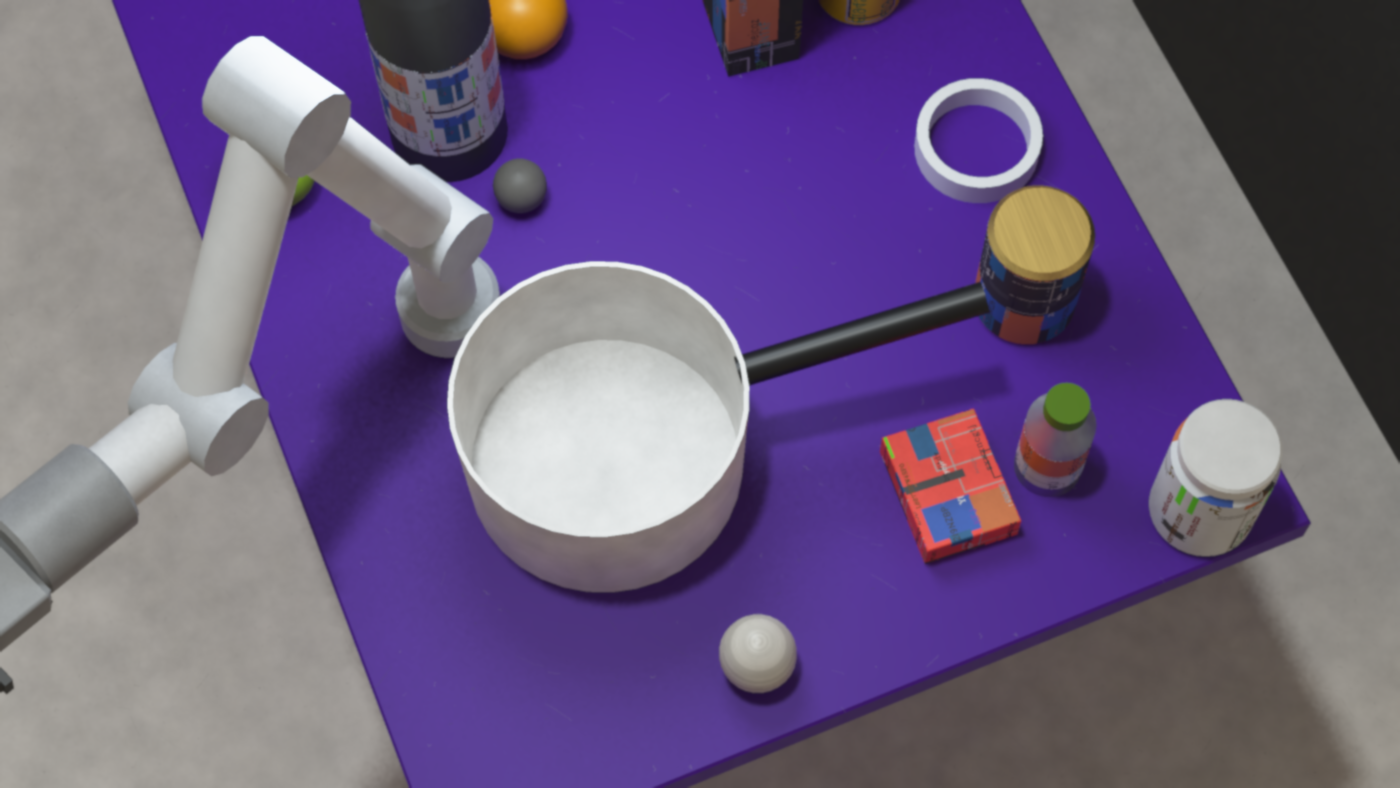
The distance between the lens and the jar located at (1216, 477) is 1.63 meters.
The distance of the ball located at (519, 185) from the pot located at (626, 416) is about 0.19 meters.
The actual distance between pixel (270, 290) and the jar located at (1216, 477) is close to 0.69 meters.
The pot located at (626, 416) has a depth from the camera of 1.77 meters.
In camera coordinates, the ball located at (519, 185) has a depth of 1.81 meters.
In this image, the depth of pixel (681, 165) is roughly 1.86 meters.
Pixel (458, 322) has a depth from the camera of 1.77 meters.
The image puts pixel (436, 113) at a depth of 1.76 meters.
